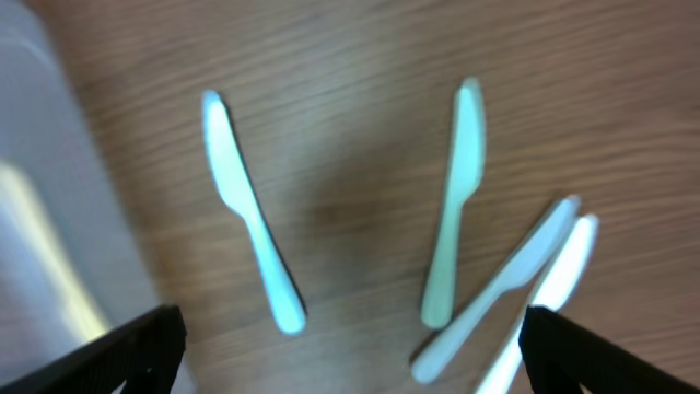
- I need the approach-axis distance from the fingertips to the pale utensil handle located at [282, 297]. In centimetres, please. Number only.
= 14.4
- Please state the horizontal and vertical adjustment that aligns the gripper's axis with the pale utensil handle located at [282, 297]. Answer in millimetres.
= left: 50 / down: 113
